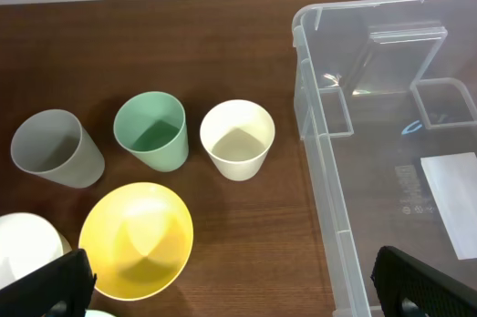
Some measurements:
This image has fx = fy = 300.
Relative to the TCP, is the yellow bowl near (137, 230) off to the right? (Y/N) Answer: N.
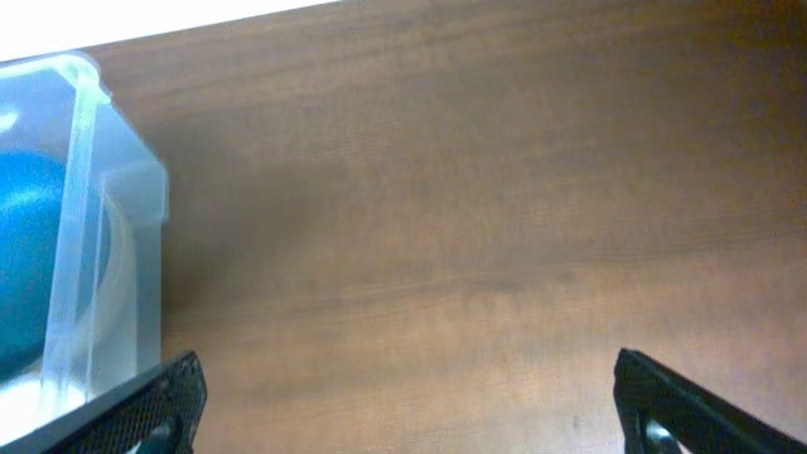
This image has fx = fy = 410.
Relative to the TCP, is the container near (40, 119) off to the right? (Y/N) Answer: N.
